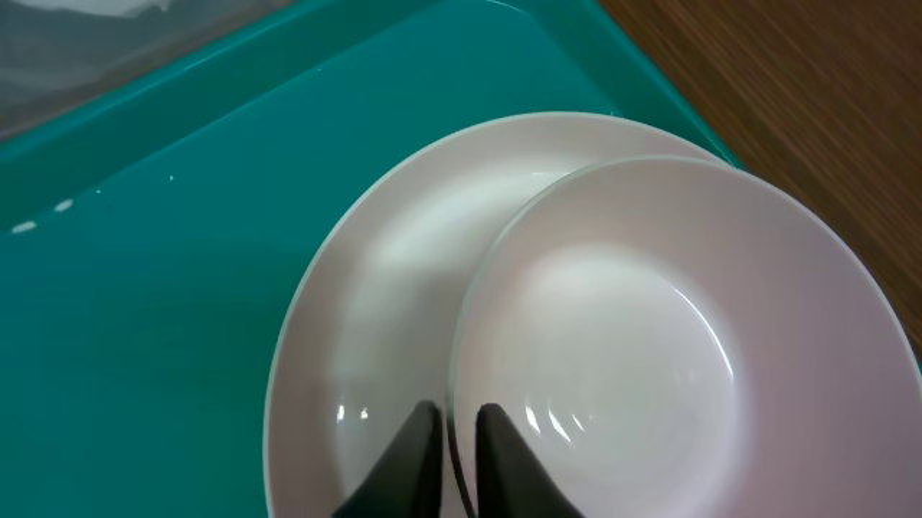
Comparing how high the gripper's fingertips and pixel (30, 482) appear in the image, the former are higher.
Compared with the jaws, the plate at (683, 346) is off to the right.
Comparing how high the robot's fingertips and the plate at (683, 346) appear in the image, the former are lower.
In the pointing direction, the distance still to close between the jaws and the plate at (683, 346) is 4.4 cm.
